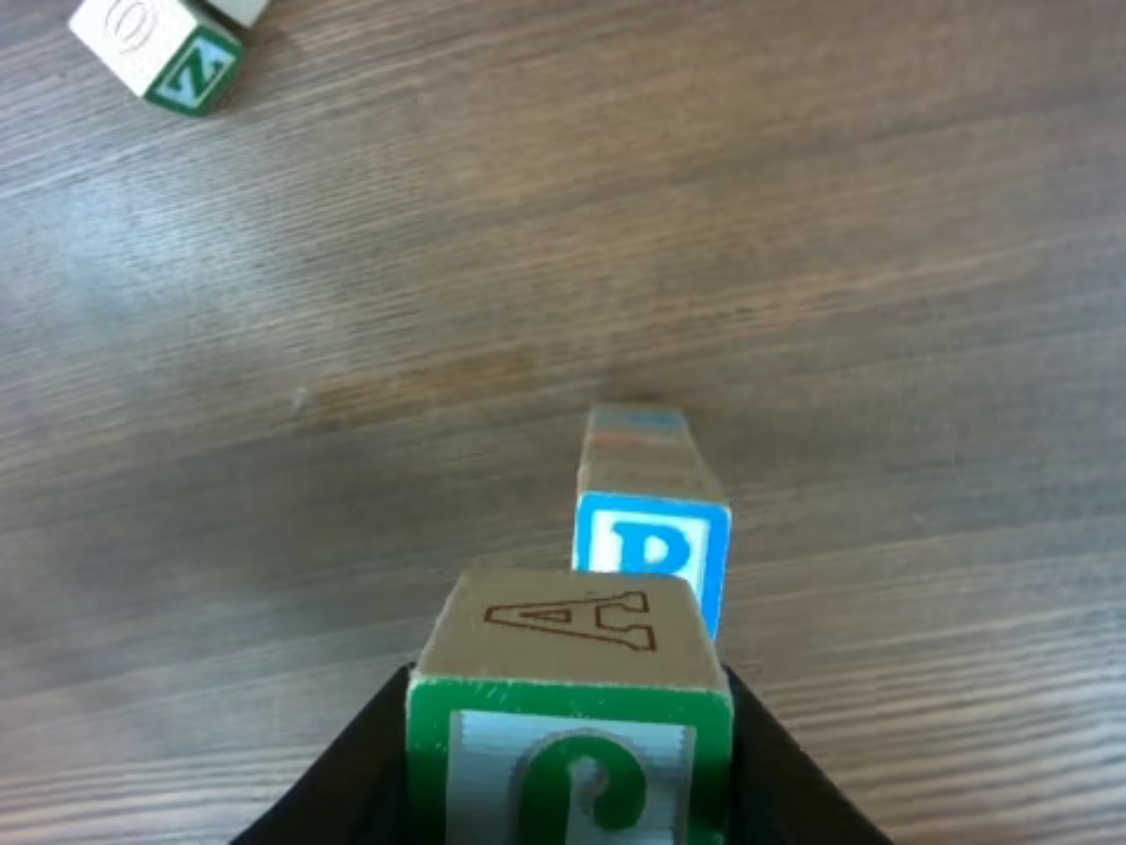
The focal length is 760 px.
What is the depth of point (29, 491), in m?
0.288
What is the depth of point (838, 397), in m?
0.259
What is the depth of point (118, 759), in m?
0.306
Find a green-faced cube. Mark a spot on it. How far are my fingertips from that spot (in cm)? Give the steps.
Where the fingertips would meet: at (565, 700), depth ≈ 9.5 cm
Green-faced cube: at (566, 691), depth ≈ 7.2 cm
Ahead = object depth - fingertip depth = 7.2 - 9.5 = -2.3 cm
Right of the fingertips ≈ 0.0 cm
Down from the fingertips ≈ -0.9 cm
Distance = √(ahead² + right² + down²) = √((-2.3)² + 0.0² + (-0.9)²) = 2.5 cm
